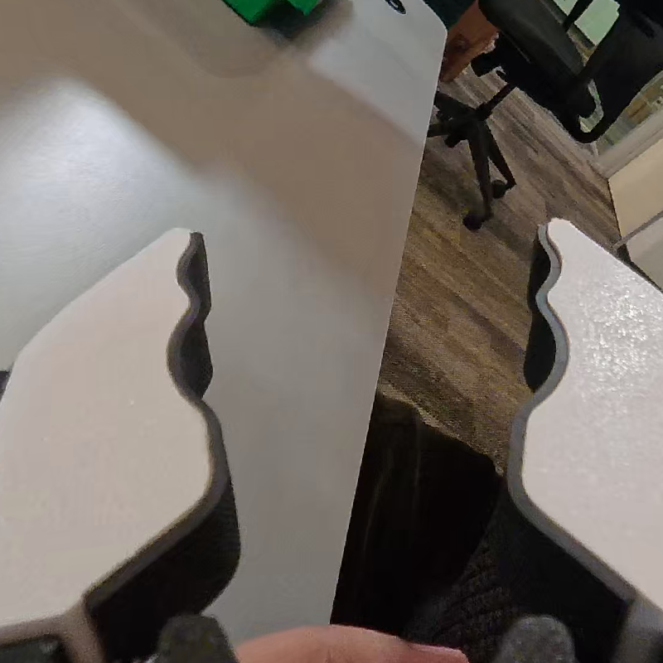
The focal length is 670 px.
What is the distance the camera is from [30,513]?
7.5 cm

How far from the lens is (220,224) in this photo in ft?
0.797

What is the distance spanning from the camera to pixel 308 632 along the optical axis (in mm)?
149

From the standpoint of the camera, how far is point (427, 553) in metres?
0.304

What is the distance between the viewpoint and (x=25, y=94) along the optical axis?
216mm

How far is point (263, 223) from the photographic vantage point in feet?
0.850

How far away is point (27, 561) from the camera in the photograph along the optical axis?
0.071 meters
